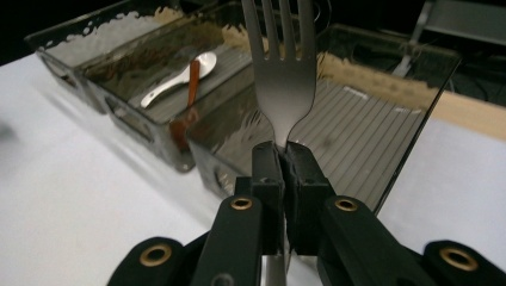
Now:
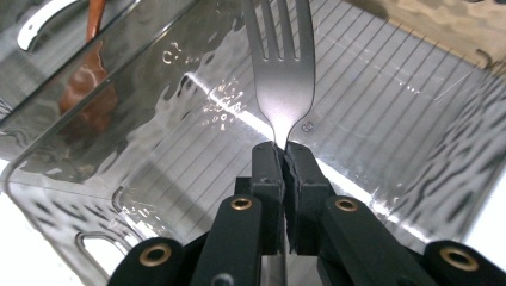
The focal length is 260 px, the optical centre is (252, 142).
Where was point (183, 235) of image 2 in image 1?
hidden
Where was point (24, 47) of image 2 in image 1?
[144, 106]
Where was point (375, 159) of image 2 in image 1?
[370, 159]
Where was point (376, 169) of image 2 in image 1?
[372, 165]
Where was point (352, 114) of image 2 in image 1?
[353, 138]
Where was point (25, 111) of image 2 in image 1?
[188, 112]
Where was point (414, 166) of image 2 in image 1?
[395, 162]
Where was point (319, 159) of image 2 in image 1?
[336, 160]
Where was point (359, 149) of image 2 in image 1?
[360, 155]
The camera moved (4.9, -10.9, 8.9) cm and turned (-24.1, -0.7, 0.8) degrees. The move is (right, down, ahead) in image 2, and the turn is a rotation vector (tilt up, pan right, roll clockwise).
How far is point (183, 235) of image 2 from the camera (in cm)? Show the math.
Same point in image 1: hidden, so can't triangulate
Estimated depth ≈ 16.8 cm
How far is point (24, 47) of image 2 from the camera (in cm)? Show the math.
Same point in image 1: (144, 106)
Lens distortion: small
With the camera's turn undone = (144, 106) rotated by (24.1, 0.7, -0.8) degrees = (129, -18)
Shift in x = 129 − 24 = 105 px
Pixels from centre = 129 − 252 = -123 px
Depth = (focal length × move right − pixels from centre × move ahead) ÷ shift = (260 × 4.9 − (-123) × 8.9) ÷ 105 = (1274 − (-1094.7)) ÷ 105 = 2368.7 ÷ 105 = 22.6 cm
